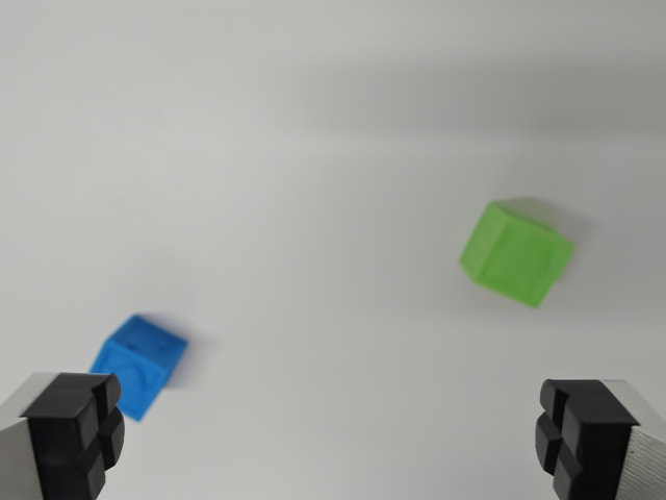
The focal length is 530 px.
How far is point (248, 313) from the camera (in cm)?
45.7
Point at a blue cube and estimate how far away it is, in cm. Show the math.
Position in the image: (137, 364)
Edge pixels: (104, 341), (165, 384)
Size in pixels = √((165 - 104)² + (384 - 341)²) = 75 px
Physical size ≈ 5.8 cm
Depth = focal length · physical size / size in pixels = 530 · 5.8 / 75 = 41.0 cm
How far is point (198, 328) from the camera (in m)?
0.46
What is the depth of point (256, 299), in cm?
45.4
